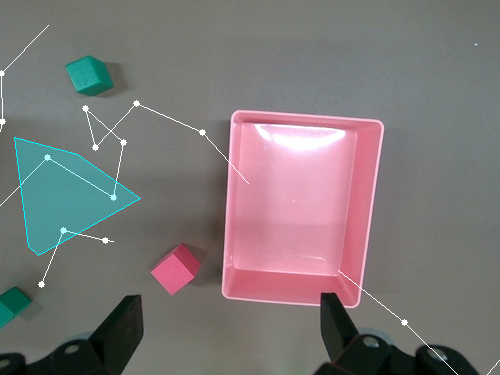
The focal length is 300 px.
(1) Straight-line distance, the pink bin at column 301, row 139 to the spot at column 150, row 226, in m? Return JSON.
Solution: {"estimate_m": 0.347}
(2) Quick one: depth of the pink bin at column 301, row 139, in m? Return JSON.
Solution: {"estimate_m": 0.571}
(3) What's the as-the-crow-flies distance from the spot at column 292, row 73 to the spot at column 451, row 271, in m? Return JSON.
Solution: {"estimate_m": 0.507}
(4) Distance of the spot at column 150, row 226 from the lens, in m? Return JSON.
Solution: {"estimate_m": 0.615}
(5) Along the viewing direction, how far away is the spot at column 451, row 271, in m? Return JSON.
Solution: {"estimate_m": 0.607}
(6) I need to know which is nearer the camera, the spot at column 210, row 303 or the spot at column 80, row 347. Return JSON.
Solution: {"estimate": "spot at column 80, row 347"}
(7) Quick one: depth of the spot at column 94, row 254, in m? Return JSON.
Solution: {"estimate_m": 0.629}
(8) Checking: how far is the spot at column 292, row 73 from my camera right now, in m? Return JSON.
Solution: {"estimate_m": 0.554}
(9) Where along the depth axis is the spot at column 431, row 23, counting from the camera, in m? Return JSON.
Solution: {"estimate_m": 0.531}
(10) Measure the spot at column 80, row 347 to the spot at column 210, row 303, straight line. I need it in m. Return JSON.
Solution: {"estimate_m": 0.568}
